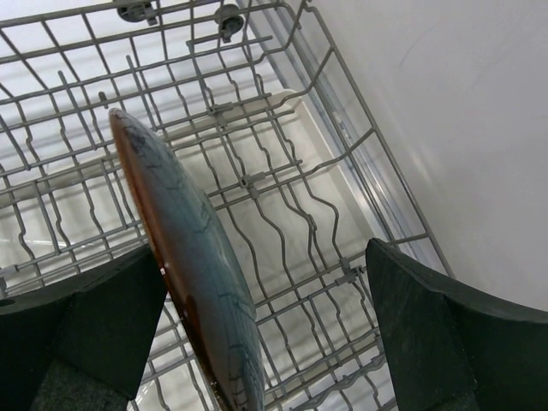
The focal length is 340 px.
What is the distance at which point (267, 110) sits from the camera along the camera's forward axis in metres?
0.364

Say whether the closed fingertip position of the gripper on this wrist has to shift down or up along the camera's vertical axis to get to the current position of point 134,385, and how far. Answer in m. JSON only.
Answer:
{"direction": "down", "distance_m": 0.042}

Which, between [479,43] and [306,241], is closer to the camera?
[479,43]

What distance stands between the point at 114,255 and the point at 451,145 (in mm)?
344

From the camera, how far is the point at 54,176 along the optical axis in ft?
1.007

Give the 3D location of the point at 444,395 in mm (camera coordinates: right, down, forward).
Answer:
(38, 45, 77)

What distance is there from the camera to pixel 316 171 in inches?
14.54

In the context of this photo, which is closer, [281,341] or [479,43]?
[479,43]

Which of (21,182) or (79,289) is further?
(21,182)

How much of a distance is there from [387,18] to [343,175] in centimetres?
16.9

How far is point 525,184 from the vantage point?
28.5 centimetres

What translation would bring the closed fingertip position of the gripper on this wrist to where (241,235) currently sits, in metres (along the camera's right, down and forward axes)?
(-0.034, 0.013, 0.187)

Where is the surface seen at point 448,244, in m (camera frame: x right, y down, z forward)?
(0.198, 0.049, 0.397)

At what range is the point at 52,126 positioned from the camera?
32.2 cm

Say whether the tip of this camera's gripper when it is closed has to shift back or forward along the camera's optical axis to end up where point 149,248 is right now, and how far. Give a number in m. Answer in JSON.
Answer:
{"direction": "back", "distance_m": 0.024}

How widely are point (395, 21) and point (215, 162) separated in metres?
0.233

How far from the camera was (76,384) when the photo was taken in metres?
0.081

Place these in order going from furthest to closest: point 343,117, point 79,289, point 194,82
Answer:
point 343,117, point 194,82, point 79,289

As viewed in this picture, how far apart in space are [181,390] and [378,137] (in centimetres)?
28.1

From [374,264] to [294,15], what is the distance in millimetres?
297

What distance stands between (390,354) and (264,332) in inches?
8.80

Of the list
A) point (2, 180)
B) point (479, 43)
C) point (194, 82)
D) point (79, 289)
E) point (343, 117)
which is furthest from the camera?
point (343, 117)

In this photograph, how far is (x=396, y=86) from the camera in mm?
374

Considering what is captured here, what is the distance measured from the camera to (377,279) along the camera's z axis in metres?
0.131

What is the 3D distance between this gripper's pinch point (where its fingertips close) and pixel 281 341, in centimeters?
20.7

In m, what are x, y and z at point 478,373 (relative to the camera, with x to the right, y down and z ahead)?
(0.038, 0.033, 0.063)

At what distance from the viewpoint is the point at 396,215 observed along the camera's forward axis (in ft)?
1.267
